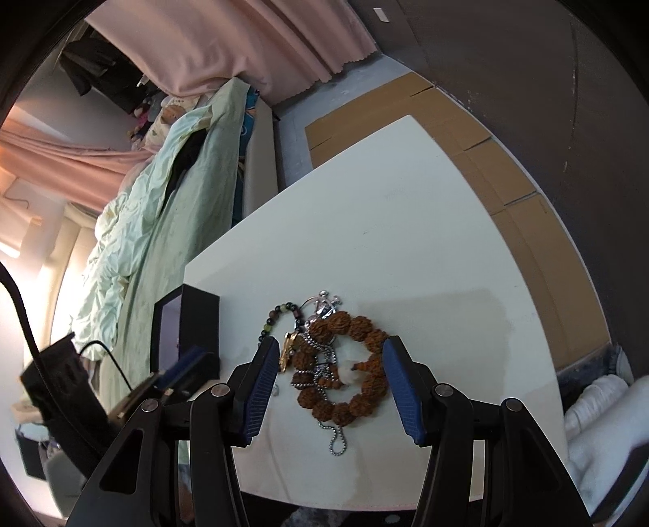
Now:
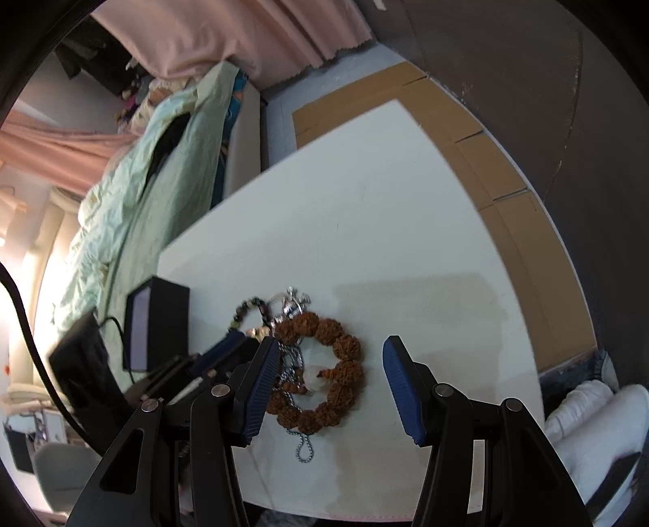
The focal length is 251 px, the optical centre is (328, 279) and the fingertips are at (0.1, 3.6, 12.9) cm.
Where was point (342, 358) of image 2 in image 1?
[374, 351]
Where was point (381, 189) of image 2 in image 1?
[401, 198]
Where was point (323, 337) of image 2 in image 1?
[355, 333]
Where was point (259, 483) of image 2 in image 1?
[278, 480]
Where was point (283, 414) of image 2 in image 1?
[319, 407]
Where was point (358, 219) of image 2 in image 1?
[382, 226]
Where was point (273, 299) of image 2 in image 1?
[306, 302]
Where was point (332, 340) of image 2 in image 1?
[364, 335]
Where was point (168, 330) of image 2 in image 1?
[199, 337]
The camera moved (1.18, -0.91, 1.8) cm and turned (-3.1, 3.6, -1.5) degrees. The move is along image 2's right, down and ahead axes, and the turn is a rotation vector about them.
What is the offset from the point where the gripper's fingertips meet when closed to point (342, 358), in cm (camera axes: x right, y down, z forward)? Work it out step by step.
Match in image 1: (374, 351)
Lens distortion: small
Corrected for the turn = (374, 351) rotated by (3.1, -3.6, 1.5) degrees = (356, 337)
Parallax in y = 337 - 358 = -21 px
Pixels from centre = 337 - 279 = 58 px
Depth = (focal length * move down - pixels from centre * move ahead) / parallax = (251 * (-0.91) - 58 * 1.8) / (-21) = (-228.41 - 104.4) / (-21) = -332.81 / (-21) = 15.8 cm
Right of the camera ≈ 0.9 cm
Down from the camera ≈ 5.2 cm
Offset = (right, down, depth) - fingertips = (0.9, 5.2, 15.8) - (0.1, 3.6, 12.9) = (0.8, 1.6, 2.9) cm
Between the fingers? no
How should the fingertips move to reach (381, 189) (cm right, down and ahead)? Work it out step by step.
Match in image 1: (401, 198)
Lens distortion: small
Corrected for the turn = (401, 198) rotated by (3.1, -3.6, 1.5) degrees = (388, 186)
Parallax in x = 388 - 381 = 7 px, too small to triangulate
Depth by eye ≈ 19.1 cm
Right of the camera ≈ 4.3 cm
Down from the camera ≈ -7.3 cm
Offset = (right, down, depth) - fingertips = (4.3, -7.3, 19.1) - (0.1, 3.6, 12.9) = (4.2, -10.9, 6.2) cm
Between the fingers? no
